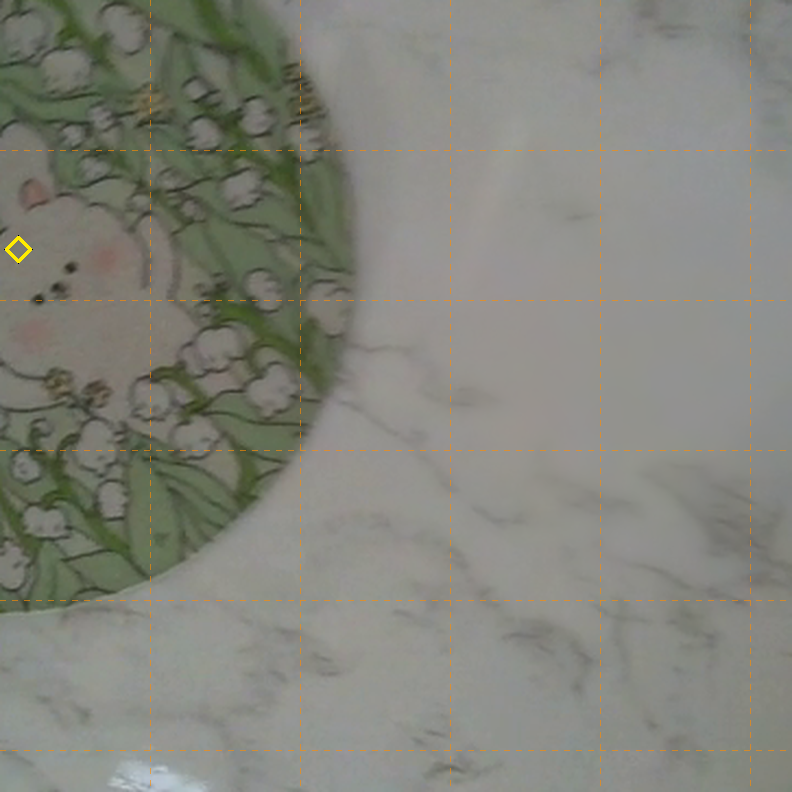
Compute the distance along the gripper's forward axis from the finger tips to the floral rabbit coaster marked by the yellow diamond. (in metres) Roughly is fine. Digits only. 0.13
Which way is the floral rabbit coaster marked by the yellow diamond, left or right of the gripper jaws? left
